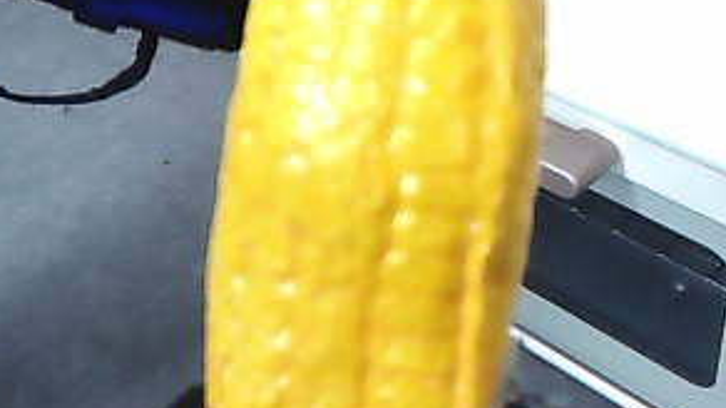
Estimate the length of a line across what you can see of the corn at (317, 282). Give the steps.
True span: about 3.2 cm
Endpoints: (208, 276), (514, 293)
Span in the image = sqrt((514 - 208)^2 + (293 - 276)^2) = 306 px
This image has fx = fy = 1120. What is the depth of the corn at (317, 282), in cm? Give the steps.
Distance = focal length * true span / span in the image = 1120 * 3.2 / 306 = 11.7 cm
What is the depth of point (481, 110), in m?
0.108
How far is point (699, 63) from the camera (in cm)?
39.6
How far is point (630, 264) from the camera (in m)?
0.443
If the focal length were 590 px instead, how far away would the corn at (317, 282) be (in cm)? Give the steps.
Distance = focal length * true span / span in the image = 590 * 3.2 / 306 = 6.2 cm
